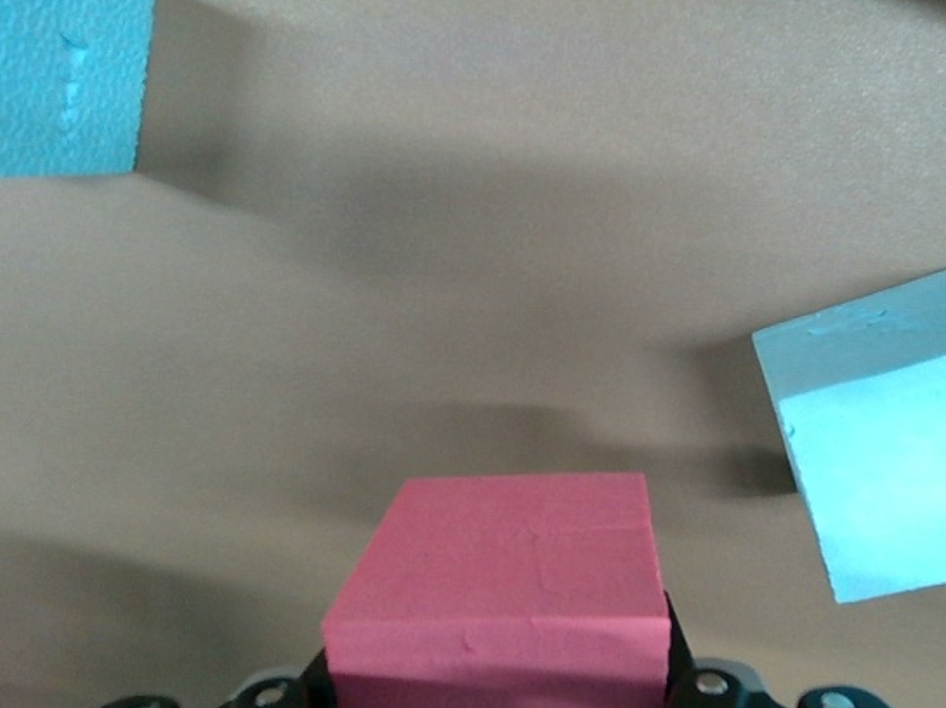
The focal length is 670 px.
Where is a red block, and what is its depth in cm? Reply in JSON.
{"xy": [499, 629], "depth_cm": 10.9}
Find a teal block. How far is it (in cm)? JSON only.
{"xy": [931, 399], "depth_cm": 14.5}
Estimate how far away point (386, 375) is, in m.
0.23
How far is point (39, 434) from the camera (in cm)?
26.3
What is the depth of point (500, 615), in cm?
11.0
